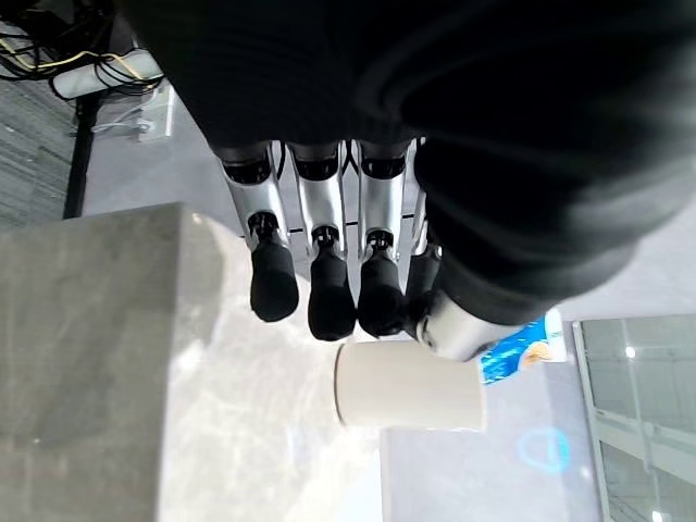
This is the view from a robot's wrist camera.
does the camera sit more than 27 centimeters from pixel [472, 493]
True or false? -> true
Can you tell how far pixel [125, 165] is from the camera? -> 76.1 centimeters
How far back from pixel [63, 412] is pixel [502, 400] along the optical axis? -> 40.0 centimeters
